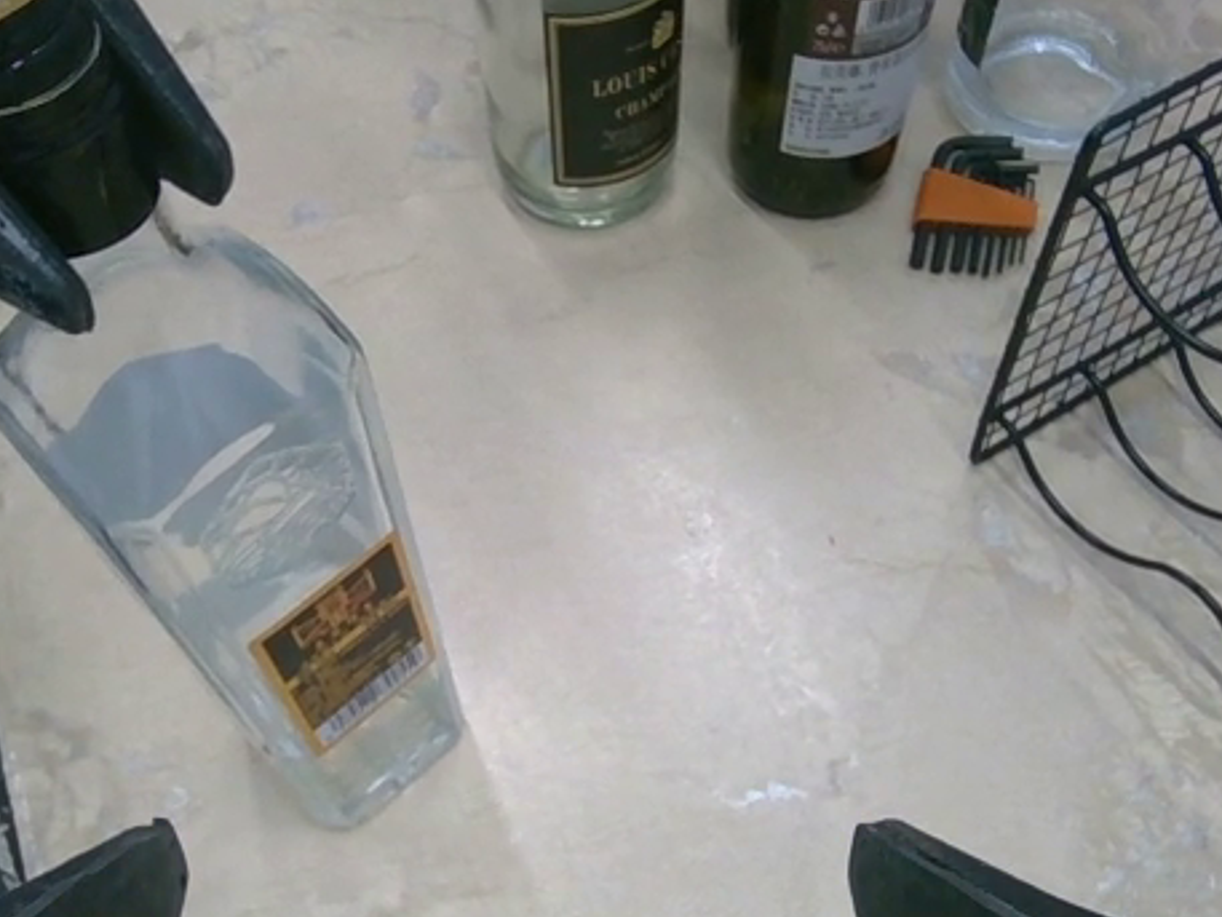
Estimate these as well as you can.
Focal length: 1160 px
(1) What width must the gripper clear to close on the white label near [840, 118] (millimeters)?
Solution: About 52 mm.
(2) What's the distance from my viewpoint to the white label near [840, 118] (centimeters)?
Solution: About 46.0 cm.
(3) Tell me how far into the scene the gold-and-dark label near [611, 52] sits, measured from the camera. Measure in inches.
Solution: About 17.2 in.
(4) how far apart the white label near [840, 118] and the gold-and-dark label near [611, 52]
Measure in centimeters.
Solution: About 9.7 cm.
